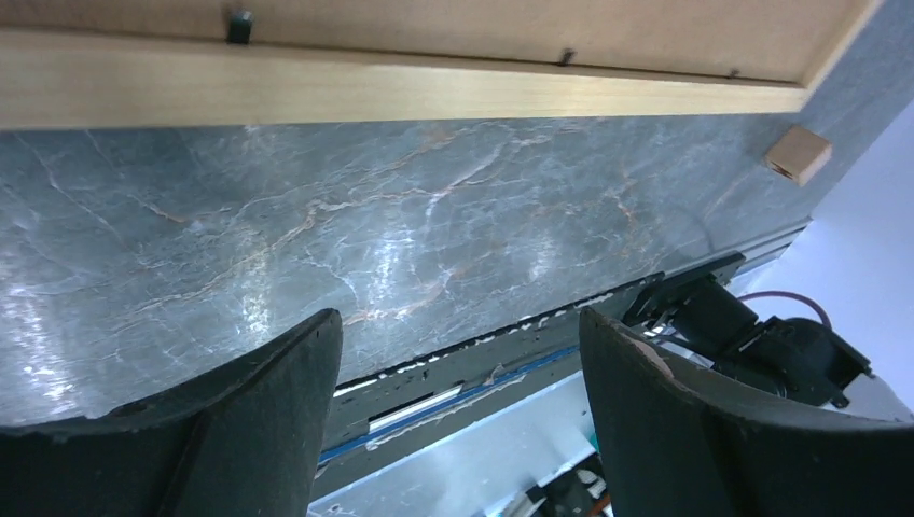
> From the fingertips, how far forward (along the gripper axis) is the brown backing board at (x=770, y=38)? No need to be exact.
0.15 m.
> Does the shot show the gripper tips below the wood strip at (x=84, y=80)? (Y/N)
Y.
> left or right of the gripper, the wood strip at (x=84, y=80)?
Left, judging by the image.
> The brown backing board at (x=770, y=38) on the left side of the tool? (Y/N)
N
